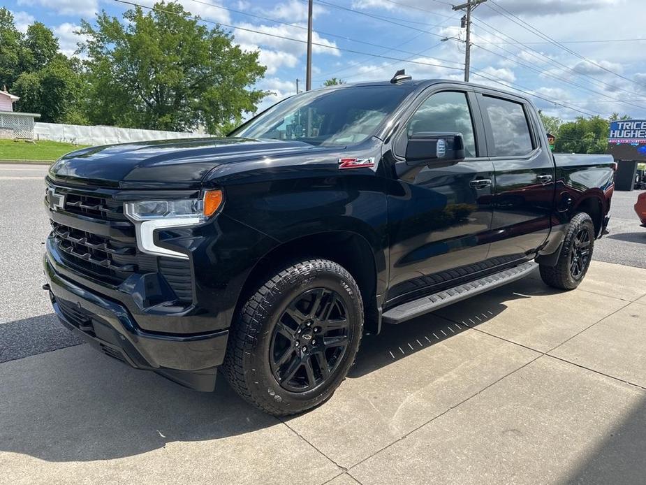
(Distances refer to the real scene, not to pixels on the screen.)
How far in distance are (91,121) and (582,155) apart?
47.7 meters

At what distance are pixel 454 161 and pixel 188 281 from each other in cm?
208

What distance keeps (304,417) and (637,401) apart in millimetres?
2086

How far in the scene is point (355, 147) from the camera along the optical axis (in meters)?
2.95

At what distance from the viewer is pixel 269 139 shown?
358 centimetres

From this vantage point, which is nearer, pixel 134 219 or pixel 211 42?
pixel 134 219

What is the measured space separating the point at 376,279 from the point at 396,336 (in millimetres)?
1141

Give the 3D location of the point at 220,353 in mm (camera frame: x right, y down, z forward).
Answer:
(-512, 552, 2455)

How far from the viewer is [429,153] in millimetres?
3047

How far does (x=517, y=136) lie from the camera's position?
447 centimetres

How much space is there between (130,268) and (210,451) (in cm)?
101

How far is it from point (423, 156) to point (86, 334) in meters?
2.20

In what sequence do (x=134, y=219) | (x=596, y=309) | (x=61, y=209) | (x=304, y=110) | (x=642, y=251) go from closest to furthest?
(x=134, y=219) < (x=61, y=209) < (x=304, y=110) < (x=596, y=309) < (x=642, y=251)

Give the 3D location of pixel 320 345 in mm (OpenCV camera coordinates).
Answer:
(-12, 597, 2852)

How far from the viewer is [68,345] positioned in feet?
12.0

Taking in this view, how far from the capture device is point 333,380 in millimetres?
2939

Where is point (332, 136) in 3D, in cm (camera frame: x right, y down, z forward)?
(7, -72, 334)

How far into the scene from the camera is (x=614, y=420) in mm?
2861

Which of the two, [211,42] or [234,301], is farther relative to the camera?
[211,42]

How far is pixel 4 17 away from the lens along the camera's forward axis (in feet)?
221

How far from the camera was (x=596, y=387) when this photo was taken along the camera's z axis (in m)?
3.25

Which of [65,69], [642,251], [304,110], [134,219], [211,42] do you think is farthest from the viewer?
[65,69]

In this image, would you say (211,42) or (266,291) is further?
(211,42)
